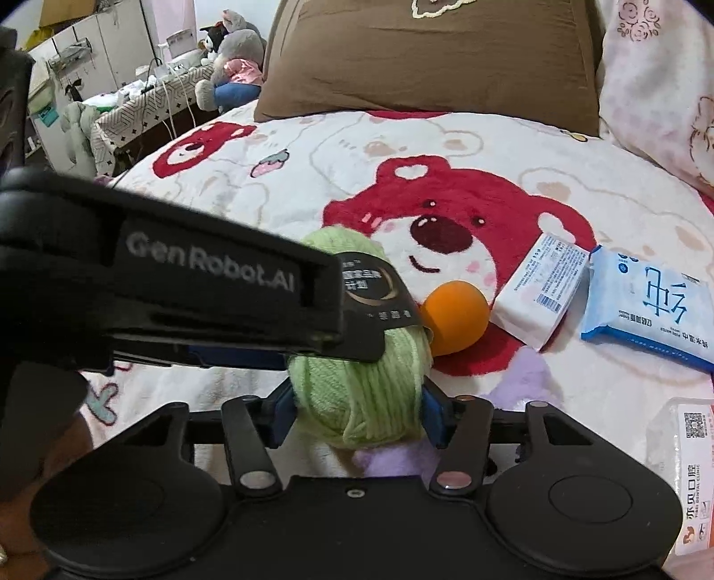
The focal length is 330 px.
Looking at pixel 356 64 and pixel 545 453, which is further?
pixel 356 64

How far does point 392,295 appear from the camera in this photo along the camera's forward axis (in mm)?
150

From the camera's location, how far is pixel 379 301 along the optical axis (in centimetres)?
14.4

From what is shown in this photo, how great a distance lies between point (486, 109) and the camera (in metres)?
0.375

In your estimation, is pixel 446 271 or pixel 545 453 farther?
pixel 446 271

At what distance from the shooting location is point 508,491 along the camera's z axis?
51 millimetres

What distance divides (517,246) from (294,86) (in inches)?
20.77

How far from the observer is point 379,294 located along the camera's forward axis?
0.147m

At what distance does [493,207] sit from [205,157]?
1.608ft

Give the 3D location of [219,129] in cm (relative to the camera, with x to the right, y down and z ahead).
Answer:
(-29.6, -39.0, 60.4)

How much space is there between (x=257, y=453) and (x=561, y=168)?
368 mm

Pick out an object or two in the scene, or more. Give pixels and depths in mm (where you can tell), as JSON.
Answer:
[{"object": "green yarn ball", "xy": [362, 402], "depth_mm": 127}, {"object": "white packet", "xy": [690, 469]}, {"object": "orange ball", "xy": [460, 315], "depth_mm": 177}]

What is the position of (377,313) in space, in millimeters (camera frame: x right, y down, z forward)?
(9, 2, 139)

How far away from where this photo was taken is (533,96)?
0.325 meters

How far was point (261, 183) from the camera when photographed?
388 millimetres

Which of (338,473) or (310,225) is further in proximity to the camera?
(310,225)

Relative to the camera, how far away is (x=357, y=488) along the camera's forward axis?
0.188ft

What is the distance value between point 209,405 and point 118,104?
1.548 metres
